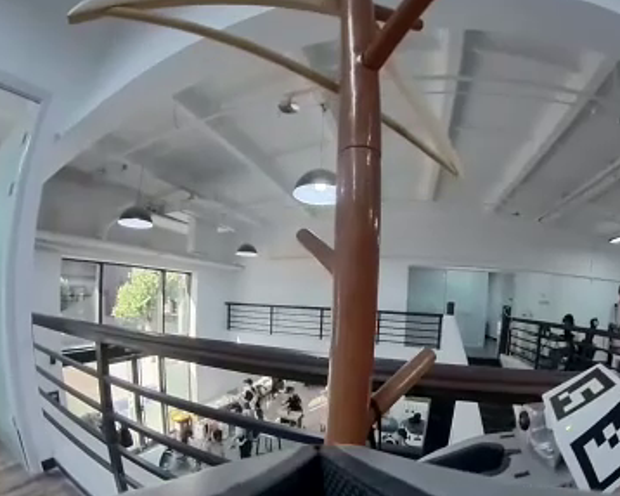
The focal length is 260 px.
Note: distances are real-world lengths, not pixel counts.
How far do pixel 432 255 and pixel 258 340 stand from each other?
498.6cm

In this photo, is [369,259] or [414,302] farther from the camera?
[414,302]

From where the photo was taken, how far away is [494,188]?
486.0 centimetres

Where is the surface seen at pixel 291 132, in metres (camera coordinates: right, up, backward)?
(-0.263, 1.704, -3.883)

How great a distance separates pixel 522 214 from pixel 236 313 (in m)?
7.668

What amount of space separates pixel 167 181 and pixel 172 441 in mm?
4795

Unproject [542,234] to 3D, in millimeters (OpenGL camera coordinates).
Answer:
(5153, 588, -4831)

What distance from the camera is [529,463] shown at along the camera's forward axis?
4.91 inches

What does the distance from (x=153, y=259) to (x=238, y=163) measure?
9.326ft

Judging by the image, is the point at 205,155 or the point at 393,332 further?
the point at 393,332

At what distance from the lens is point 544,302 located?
184.50 inches

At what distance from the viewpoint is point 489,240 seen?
17.158 feet

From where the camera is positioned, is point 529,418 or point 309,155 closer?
point 529,418

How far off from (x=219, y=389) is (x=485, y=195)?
7871mm

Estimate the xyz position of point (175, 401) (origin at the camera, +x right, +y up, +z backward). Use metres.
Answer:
(-0.516, -0.550, -0.803)

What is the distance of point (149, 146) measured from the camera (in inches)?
146.64

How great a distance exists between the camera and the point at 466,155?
13.536 ft

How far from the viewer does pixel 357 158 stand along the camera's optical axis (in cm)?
17.9

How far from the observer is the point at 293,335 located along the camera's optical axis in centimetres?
658.7

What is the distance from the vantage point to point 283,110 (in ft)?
8.265

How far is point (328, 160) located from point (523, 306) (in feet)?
17.184

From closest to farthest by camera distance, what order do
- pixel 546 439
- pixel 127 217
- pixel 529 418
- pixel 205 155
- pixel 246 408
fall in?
pixel 546 439 → pixel 529 418 → pixel 127 217 → pixel 205 155 → pixel 246 408

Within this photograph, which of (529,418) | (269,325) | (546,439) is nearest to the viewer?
(546,439)
